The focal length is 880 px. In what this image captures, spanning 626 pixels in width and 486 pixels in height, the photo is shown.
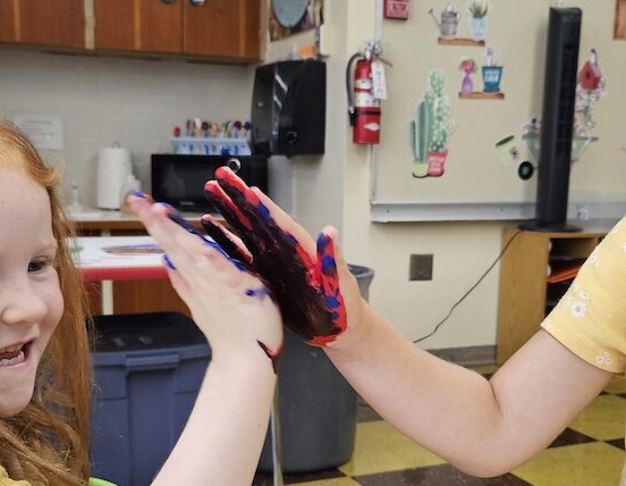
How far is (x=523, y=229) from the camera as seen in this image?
12.5 ft

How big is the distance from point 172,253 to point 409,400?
0.31 metres

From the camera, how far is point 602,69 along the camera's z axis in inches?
156

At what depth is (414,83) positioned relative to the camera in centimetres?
366

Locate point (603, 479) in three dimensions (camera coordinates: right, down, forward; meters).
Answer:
(0.91, 0.74, 2.69)

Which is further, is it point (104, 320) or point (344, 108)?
point (344, 108)

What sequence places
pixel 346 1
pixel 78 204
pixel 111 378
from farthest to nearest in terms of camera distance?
pixel 78 204 → pixel 346 1 → pixel 111 378

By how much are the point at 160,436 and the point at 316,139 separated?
5.55ft

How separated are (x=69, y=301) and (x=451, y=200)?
3016 millimetres

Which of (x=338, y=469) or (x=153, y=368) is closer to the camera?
(x=153, y=368)

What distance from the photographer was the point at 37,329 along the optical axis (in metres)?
0.72

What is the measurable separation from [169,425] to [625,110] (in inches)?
105

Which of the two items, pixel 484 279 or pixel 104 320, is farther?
pixel 484 279

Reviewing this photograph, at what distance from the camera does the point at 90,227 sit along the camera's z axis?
3.90m

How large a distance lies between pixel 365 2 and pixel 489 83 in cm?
64

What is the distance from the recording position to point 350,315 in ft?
2.43

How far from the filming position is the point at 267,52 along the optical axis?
441 cm

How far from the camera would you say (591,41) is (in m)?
3.93

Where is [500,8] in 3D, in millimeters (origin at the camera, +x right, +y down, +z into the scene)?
(787, -976, 3760)

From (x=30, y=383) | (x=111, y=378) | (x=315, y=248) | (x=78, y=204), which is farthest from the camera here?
(x=78, y=204)

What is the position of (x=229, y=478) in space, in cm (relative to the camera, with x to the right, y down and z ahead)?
(-6, 16, 57)

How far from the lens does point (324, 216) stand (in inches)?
150

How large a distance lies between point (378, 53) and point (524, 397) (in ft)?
9.36
